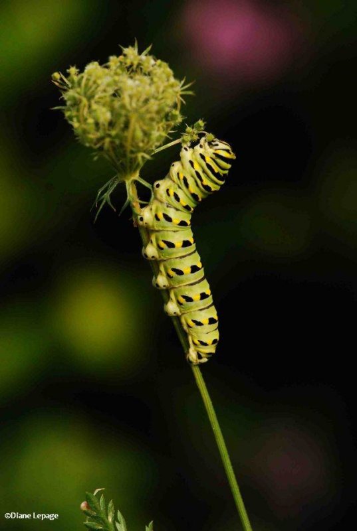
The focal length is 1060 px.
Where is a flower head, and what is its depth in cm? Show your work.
Position in the image: (123, 107)
Endpoints: (63, 96), (181, 117)
Size in the image = sqrt((181 - 63)**2 + (117 - 96)**2) = 120 px
Physical size ~ 2.1 cm
Distance = focal length * physical size / size in the image = 1060 * 2.1 / 120 = 18.6 cm
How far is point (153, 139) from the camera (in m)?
0.19
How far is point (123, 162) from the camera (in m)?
0.19
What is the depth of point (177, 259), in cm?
22.7
